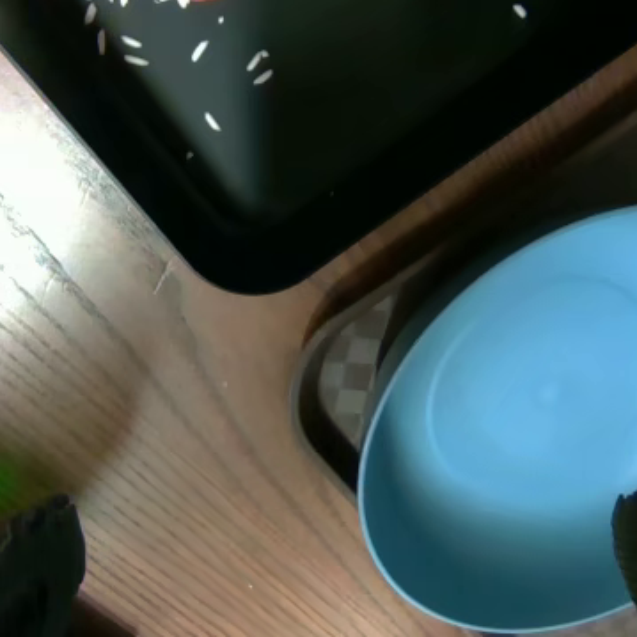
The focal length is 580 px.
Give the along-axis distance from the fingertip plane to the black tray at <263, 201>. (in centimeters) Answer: 13.3
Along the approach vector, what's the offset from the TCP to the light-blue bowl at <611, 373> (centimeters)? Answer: 16.1
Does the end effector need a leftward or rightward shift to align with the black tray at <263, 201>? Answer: left
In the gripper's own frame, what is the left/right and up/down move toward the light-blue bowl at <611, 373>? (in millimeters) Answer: 125 right and 70 down
